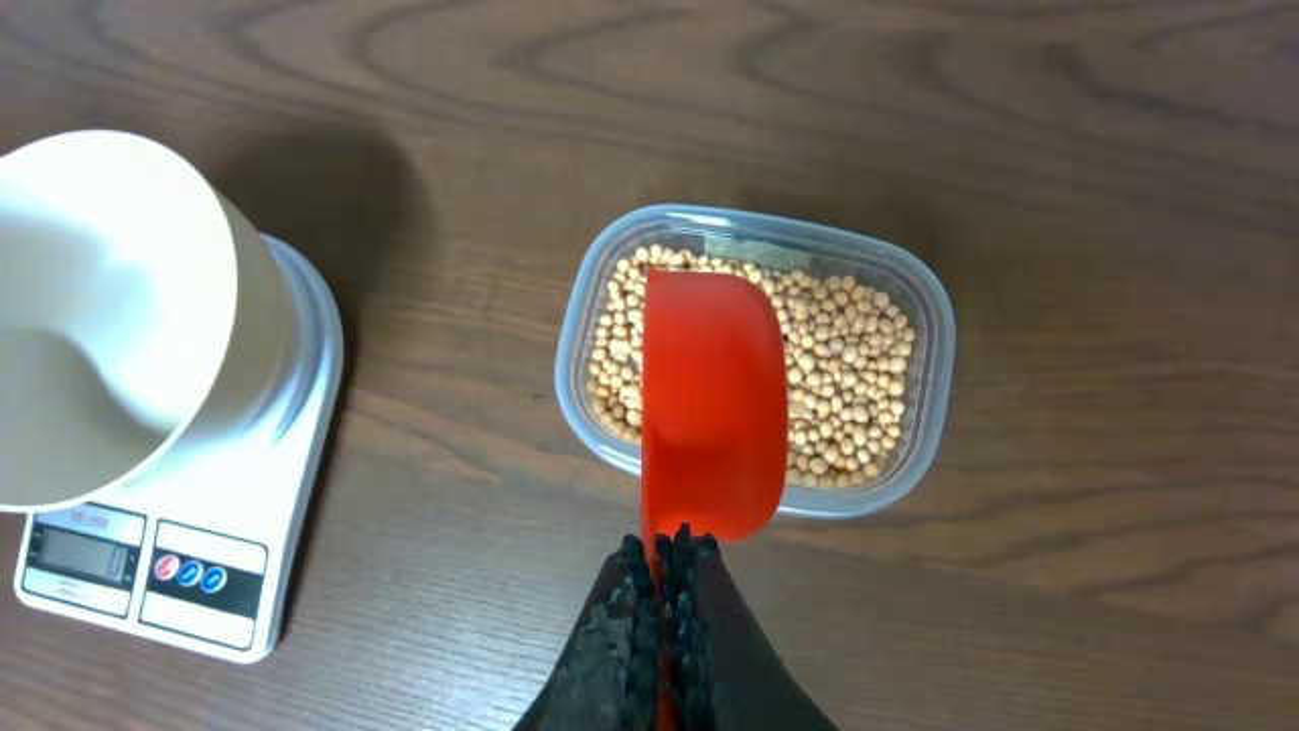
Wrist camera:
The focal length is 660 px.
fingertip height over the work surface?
24.6 centimetres
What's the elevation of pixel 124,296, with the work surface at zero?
4.3 centimetres
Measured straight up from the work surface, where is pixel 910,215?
0.0 centimetres
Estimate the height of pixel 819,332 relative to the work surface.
5.1 centimetres
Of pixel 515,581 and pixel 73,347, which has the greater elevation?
Pixel 73,347
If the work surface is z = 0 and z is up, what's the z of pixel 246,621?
1.6 centimetres
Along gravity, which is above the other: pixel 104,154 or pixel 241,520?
Pixel 104,154
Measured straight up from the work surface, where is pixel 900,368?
5.7 centimetres
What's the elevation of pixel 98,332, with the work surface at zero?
4.1 centimetres
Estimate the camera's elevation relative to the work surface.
34.4 centimetres
